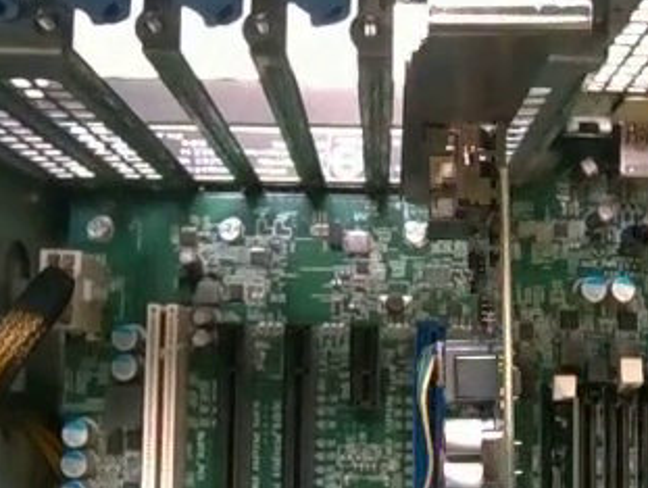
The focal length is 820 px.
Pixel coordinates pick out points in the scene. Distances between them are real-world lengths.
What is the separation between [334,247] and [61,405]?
0.099m

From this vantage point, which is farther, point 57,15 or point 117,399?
point 117,399

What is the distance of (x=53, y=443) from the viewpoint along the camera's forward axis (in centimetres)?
25.5

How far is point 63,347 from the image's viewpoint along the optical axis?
26.4 cm

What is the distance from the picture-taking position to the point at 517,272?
0.259 metres

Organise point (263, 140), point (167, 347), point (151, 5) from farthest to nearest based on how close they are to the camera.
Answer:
point (167, 347)
point (263, 140)
point (151, 5)

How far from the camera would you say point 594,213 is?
0.250 meters

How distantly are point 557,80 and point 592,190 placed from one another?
105mm

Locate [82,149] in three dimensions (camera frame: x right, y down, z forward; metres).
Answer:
(-0.064, -0.025, 0.230)

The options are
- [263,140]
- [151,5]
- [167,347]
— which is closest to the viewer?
[151,5]

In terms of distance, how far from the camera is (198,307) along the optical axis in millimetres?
261

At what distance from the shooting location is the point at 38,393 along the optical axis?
254 mm

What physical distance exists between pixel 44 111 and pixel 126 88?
0.075 ft

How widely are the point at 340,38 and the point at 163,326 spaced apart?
0.119 meters

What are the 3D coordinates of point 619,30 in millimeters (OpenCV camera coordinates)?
(66, -48, 184)

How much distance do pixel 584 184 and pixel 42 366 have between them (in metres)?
0.180

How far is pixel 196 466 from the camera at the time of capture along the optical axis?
0.255 meters

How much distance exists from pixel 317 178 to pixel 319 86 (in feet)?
0.225

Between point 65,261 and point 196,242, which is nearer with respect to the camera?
point 65,261

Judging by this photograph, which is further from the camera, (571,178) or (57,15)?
(571,178)

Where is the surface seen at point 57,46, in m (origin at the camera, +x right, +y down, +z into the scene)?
(-0.050, -0.037, 0.164)

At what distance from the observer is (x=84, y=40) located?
6.61 inches

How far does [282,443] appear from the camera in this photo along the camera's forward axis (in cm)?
25.4
